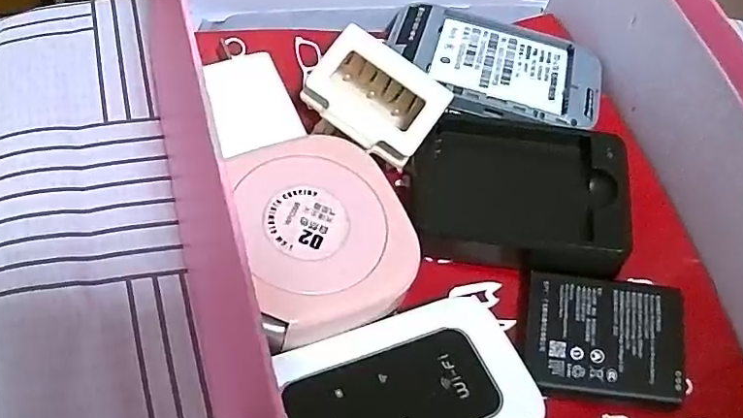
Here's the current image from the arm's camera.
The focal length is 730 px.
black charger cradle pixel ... (x=525, y=194)
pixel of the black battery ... (x=603, y=337)
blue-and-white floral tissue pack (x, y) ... Not found
